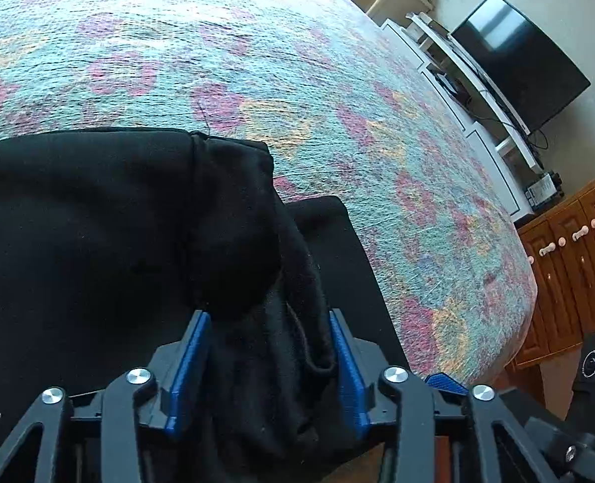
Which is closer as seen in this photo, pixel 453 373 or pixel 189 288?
pixel 189 288

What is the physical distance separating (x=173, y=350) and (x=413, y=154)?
0.421m

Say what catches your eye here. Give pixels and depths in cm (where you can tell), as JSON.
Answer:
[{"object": "flowered bed cover", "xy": [166, 57], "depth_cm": 24.9}, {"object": "television", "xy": [520, 62]}, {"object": "wooden cabinet", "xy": [589, 256]}]

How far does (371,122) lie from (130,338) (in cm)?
38.1

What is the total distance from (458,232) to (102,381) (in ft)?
1.403

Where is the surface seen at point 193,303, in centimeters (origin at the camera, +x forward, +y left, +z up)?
(15.0, 5.4, -3.3)

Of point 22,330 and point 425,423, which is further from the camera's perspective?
point 22,330

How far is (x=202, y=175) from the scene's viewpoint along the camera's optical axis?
15.4 cm

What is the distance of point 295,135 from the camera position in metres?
0.285

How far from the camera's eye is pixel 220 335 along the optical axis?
0.148 meters

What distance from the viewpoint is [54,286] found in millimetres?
111

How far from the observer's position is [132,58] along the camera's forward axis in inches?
8.90

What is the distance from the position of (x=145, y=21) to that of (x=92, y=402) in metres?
0.390

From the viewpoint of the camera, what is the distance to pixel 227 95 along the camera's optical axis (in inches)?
10.43

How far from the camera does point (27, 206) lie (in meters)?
0.113

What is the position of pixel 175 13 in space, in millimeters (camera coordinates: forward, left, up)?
(298, 154, 306)

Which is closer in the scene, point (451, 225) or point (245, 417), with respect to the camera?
point (245, 417)

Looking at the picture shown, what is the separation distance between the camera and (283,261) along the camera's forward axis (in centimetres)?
15.9
